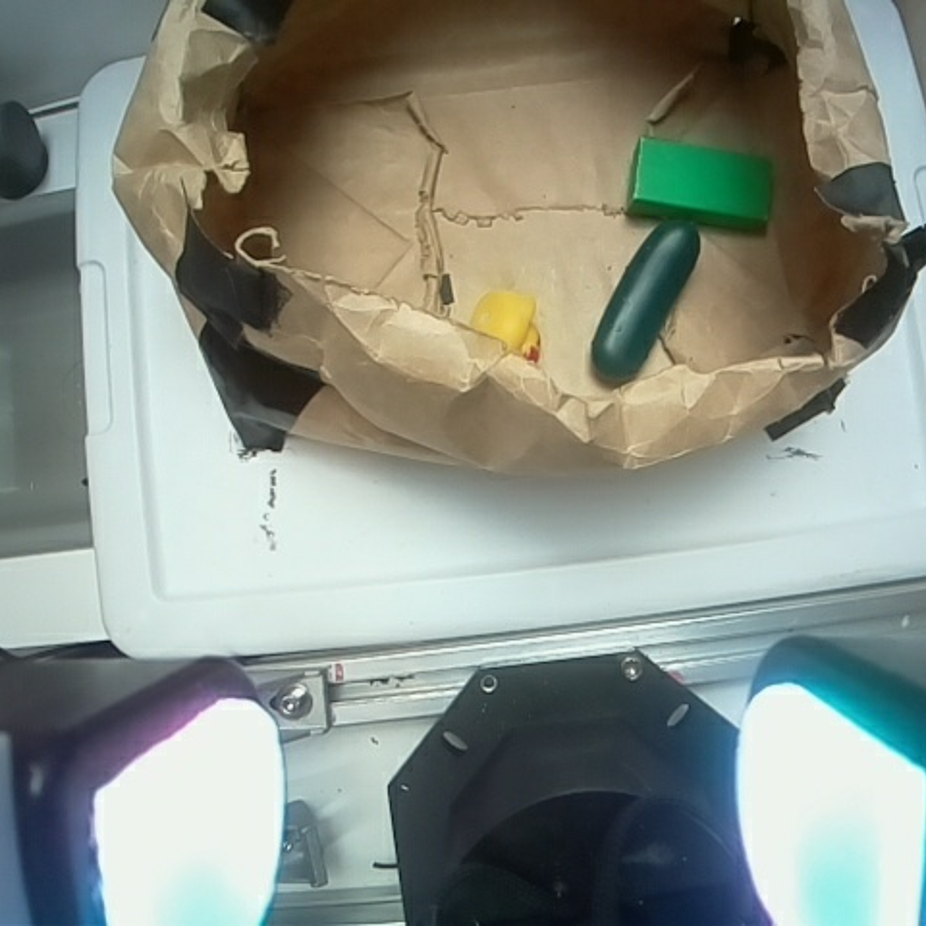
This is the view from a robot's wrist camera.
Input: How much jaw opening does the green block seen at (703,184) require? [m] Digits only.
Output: 0.034
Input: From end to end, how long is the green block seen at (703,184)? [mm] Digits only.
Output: 65
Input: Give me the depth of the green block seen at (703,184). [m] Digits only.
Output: 0.280
